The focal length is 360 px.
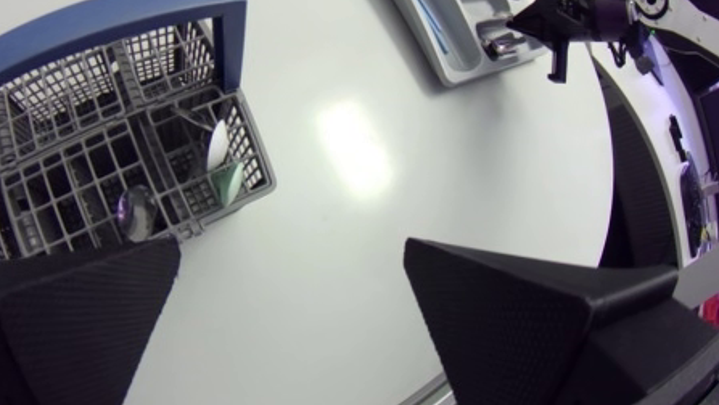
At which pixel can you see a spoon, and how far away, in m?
(134, 208), 0.155 m

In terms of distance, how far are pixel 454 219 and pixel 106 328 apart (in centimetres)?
38.8

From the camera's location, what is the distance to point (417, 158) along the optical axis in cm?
40.0

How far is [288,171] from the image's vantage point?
0.334m

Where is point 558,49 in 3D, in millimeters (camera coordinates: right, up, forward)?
(266, 182, 390)

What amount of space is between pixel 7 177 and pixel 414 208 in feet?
1.182

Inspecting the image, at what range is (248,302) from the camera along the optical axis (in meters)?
0.302

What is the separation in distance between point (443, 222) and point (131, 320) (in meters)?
0.365

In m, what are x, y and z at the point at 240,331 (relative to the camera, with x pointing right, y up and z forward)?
(-0.100, -0.117, 0.296)

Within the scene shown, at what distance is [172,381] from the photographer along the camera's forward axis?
0.861 ft

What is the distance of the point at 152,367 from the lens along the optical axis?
256 mm

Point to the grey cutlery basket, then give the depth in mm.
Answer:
[52, 190], 153 mm

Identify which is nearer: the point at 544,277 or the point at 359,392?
the point at 544,277

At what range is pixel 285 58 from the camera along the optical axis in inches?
13.69

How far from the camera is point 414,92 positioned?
0.414m

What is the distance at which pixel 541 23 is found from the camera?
39.3 cm

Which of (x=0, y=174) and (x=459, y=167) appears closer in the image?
(x=0, y=174)

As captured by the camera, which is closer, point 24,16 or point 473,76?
point 24,16

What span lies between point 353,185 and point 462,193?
144 mm
